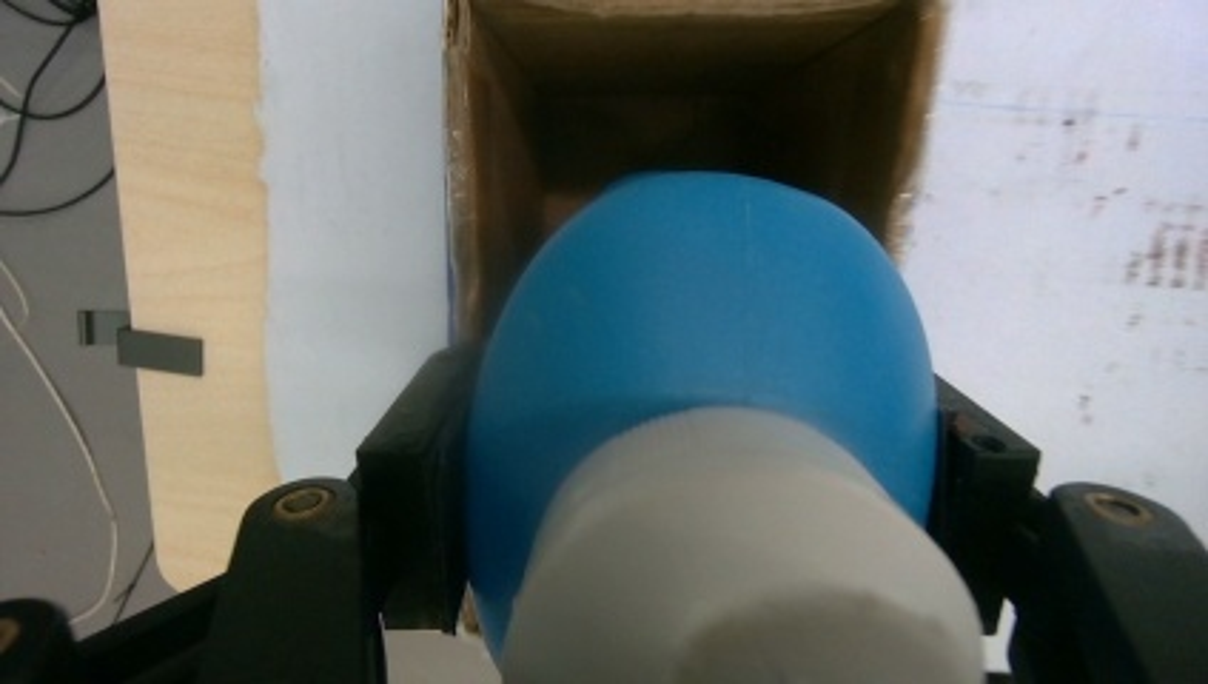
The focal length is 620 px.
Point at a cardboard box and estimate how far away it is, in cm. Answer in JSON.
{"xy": [565, 104], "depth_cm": 28.3}
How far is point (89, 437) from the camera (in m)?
0.964
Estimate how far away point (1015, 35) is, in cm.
27.4
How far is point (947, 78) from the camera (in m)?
0.278
